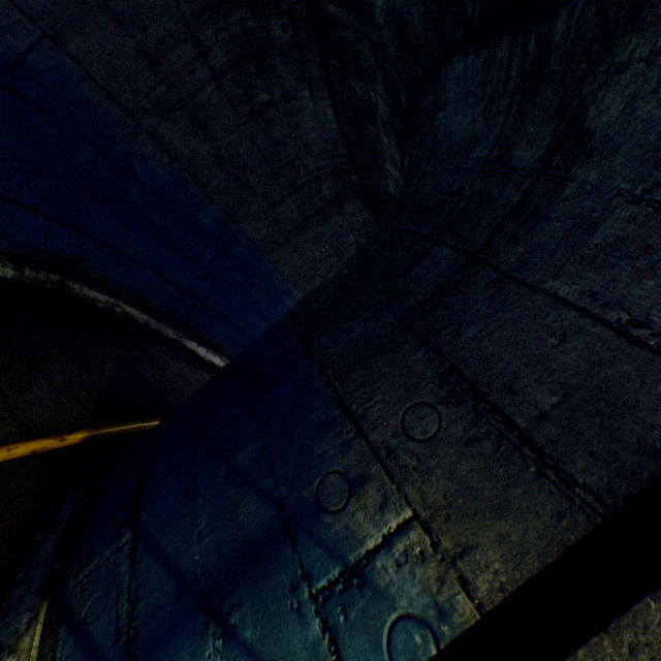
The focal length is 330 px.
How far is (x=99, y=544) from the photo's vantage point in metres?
1.35

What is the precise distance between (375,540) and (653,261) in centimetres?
98

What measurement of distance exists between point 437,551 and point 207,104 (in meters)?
3.23

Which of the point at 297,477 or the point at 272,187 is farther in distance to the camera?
the point at 272,187

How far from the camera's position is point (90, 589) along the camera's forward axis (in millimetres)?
1228

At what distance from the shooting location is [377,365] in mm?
1126

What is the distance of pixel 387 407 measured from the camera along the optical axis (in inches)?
40.1

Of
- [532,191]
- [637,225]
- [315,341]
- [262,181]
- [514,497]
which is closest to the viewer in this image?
[514,497]

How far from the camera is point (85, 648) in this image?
1094mm

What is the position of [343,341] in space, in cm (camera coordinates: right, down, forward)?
(5, 4, 128)

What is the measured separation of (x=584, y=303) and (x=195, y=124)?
3.02 m

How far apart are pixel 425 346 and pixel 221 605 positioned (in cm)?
97

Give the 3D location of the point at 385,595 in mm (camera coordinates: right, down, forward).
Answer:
(129, 618, 771)

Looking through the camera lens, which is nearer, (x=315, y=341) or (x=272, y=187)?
(x=315, y=341)

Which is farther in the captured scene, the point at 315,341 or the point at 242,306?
the point at 242,306

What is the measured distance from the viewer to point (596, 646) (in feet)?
1.92

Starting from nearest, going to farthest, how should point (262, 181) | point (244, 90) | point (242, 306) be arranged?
1. point (244, 90)
2. point (262, 181)
3. point (242, 306)

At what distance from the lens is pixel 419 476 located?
2.85 feet

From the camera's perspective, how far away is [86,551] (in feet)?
4.52

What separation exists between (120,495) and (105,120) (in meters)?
2.36

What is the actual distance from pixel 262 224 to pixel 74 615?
11.5 feet

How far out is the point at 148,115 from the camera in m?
2.40

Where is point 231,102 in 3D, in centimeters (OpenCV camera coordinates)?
(-82, -189, 274)
